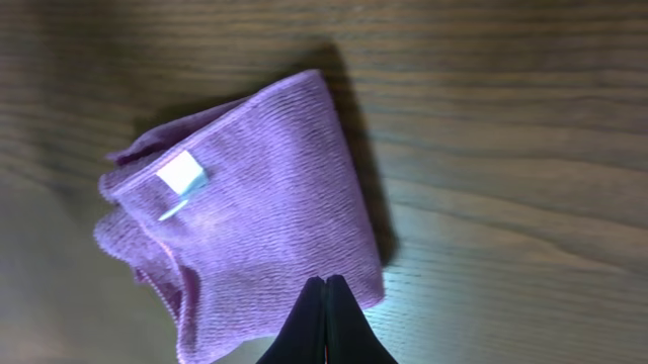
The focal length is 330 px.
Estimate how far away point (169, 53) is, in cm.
18.8
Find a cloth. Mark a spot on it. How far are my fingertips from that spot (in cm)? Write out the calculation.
Where the fingertips would meet: pixel (320, 301), depth ≈ 9.5 cm
Cloth: pixel (270, 229), depth ≈ 17.3 cm
Forward = object depth − fingertip depth = 17.3 − 9.5 = 7.8 cm
Right of the fingertips ≈ -2.6 cm
Down from the fingertips ≈ -0.9 cm
Distance = √(forward² + right² + down²) = √(7.8² + (-2.6)² + (-0.9)²) = 8.3 cm
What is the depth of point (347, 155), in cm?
16.1
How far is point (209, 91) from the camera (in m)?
0.188
